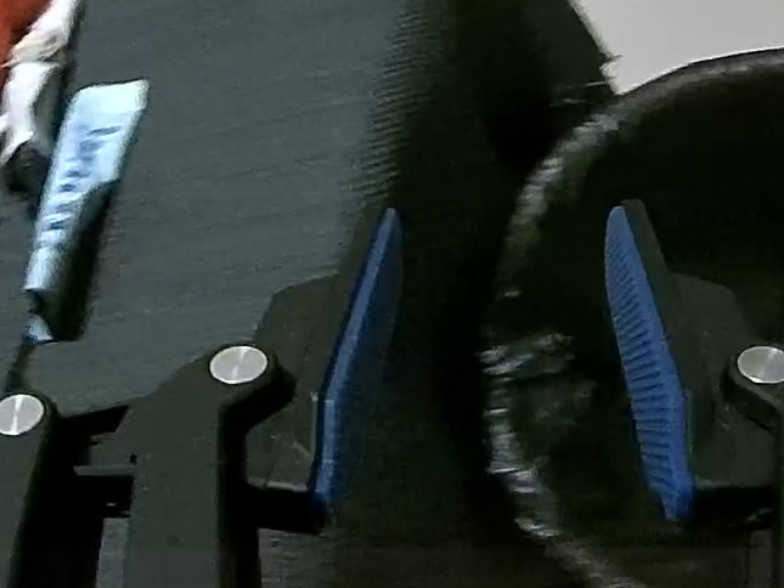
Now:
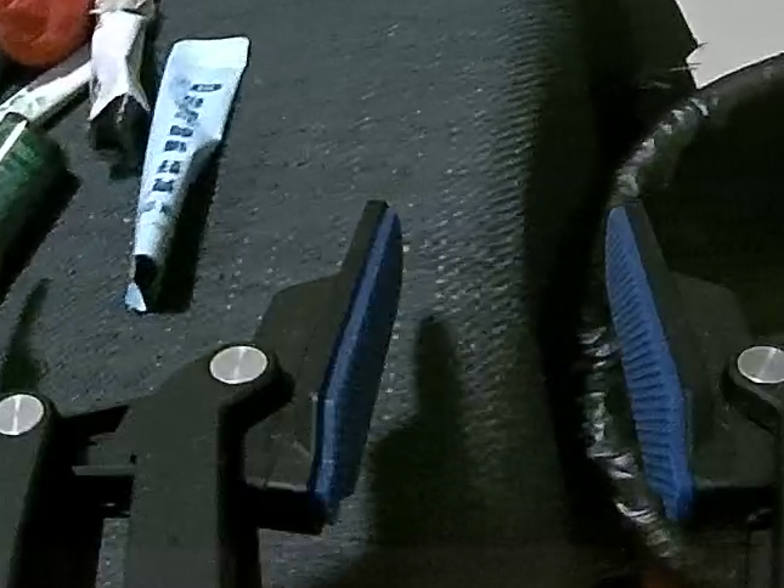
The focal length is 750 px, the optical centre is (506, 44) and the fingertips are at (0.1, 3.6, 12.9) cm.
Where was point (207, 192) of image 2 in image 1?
[101, 229]
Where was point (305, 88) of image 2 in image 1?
[198, 127]
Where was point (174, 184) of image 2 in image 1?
[67, 222]
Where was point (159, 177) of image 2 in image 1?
[54, 217]
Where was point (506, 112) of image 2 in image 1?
[370, 143]
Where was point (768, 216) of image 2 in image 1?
[692, 225]
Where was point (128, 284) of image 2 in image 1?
[33, 317]
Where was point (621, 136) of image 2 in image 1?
[529, 154]
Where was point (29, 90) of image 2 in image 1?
out of view
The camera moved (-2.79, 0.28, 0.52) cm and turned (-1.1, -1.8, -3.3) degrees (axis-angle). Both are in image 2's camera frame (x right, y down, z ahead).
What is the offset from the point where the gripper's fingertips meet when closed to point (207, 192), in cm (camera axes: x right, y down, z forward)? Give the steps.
In image 1: (101, 229)
Lens distortion: too large to triangulate
Estimated depth ≈ 16.4 cm
Right of the camera ≈ -7.0 cm
Down from the camera ≈ 3.5 cm
From the fingertips = (right, down, depth) - fingertips = (-7.0, 3.5, 16.4) - (0.1, 3.6, 12.9) = (-7.1, -0.1, 3.5) cm
Between the fingers? no
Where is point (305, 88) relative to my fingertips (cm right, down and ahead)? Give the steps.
In image 1: (198, 127)
Lens distortion: too large to triangulate
Estimated depth ≈ 18.4 cm
Right of the camera ≈ -5.1 cm
Down from the camera ≈ 1.1 cm
From the fingertips = (right, down, depth) - fingertips = (-5.1, 1.1, 18.4) - (0.1, 3.6, 12.9) = (-5.2, -2.5, 5.5) cm
Between the fingers? no
